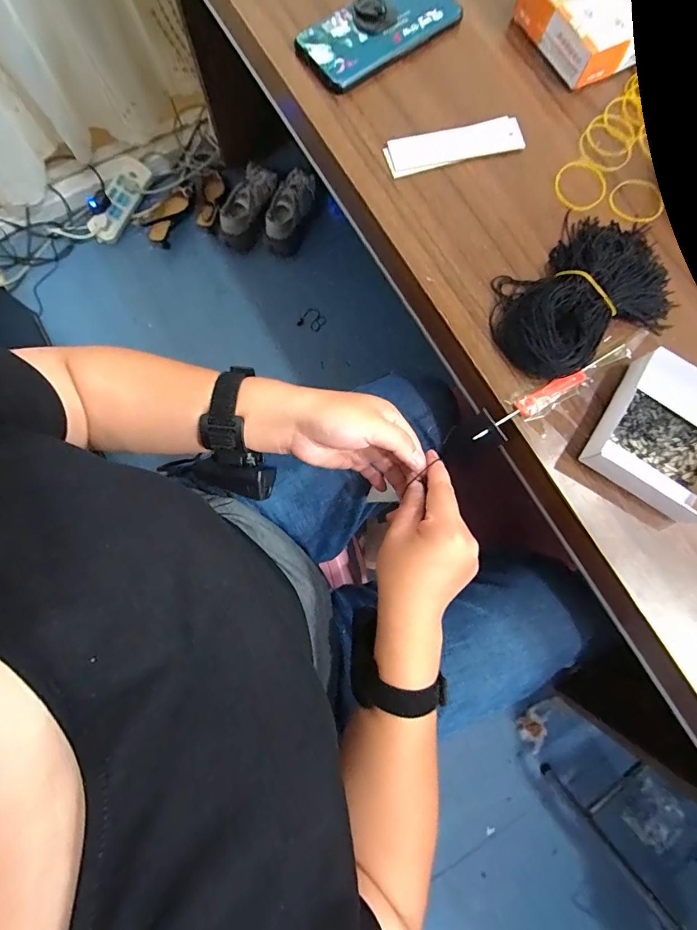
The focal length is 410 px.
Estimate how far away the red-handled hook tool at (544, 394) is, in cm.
33.9
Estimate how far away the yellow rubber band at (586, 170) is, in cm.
38.2
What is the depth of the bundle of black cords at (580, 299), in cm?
34.5
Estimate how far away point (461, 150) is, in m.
0.38
